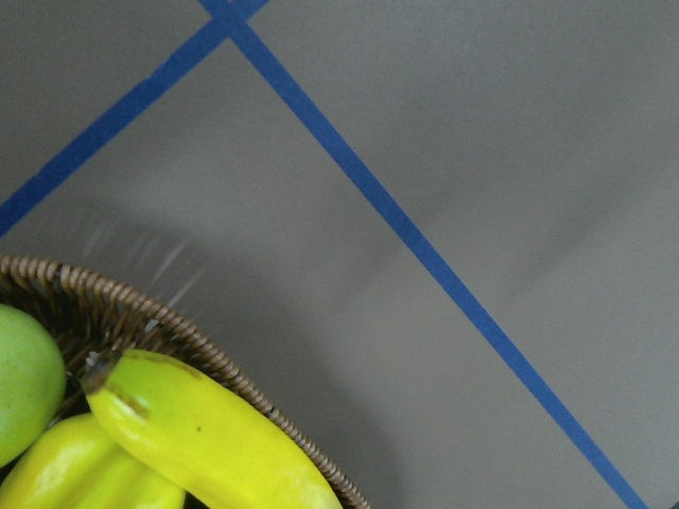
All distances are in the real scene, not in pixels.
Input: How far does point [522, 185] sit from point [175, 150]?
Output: roughly 0.176 meters
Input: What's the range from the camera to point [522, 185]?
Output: It's roughly 0.259 meters from the lens.
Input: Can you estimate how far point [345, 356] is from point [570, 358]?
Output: Around 0.137 meters.
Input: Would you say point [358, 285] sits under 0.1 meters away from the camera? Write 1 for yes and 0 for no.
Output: 0
